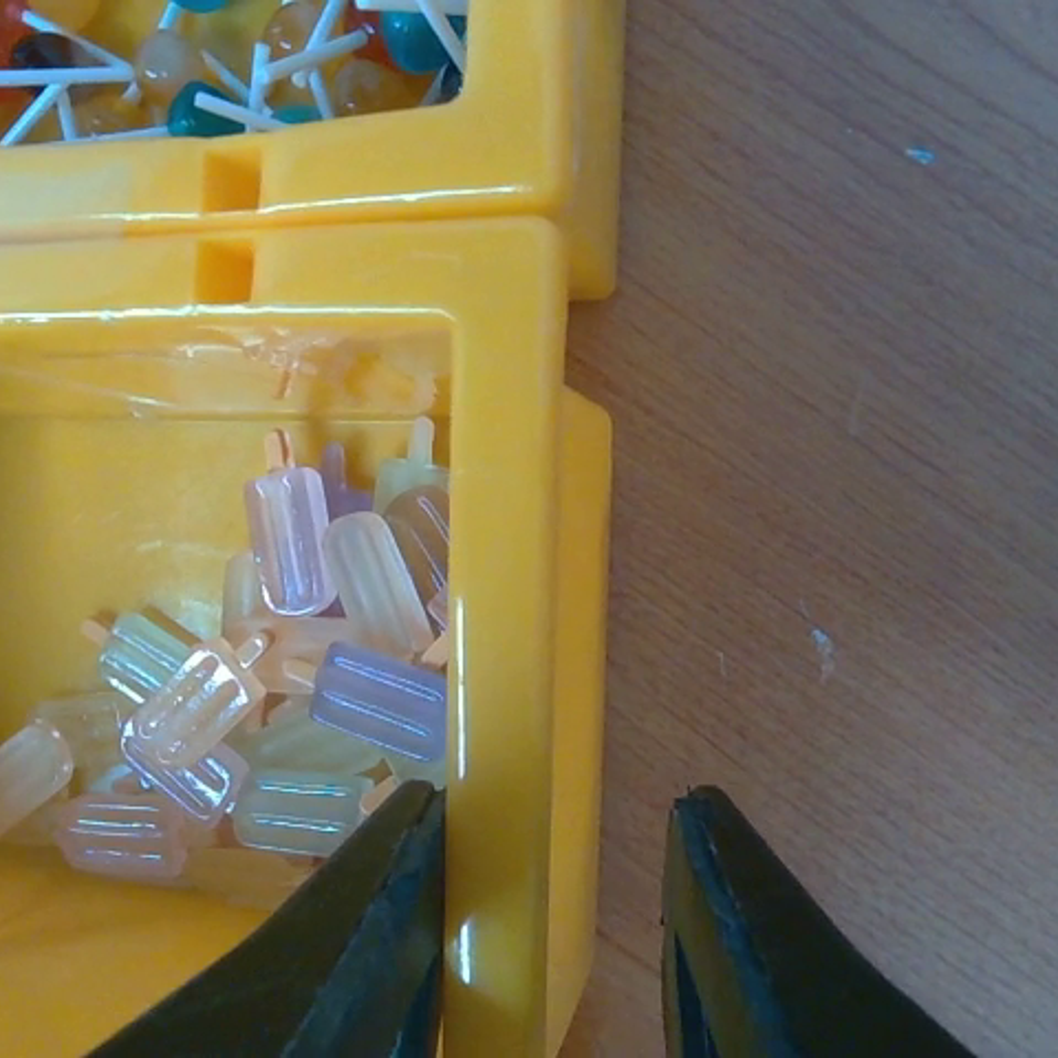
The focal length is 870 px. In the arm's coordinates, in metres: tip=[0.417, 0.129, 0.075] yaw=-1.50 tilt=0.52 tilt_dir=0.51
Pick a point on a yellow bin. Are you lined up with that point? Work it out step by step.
Yellow bin: at (98, 428)
Spot straight below the gripper: (566, 833)
Gap right in the picture ≈ -0.114 m
Gap up in the picture ≈ 0.055 m
Picture right, in the arm's axes = (cos(yaw), sin(yaw)) = (cos(-1.50), sin(-1.50)) = (0.071, -0.997)
Picture up, in the arm's axes = (-sin(yaw), cos(yaw)) = (0.997, 0.071)
Move = gap right × picture right + gap up × picture up = -0.114 × (0.071, -0.997) + 0.055 × (0.997, 0.071) = (0.047, 0.118) m
Target = tip + move = (0.417, 0.129) + (0.047, 0.118) = (0.464, 0.247) m
Distance to move = √(0.047² + 0.118²) = 0.127 m
Lined up (within 0.02 m)? 0.127 ≥ 0.02, so no
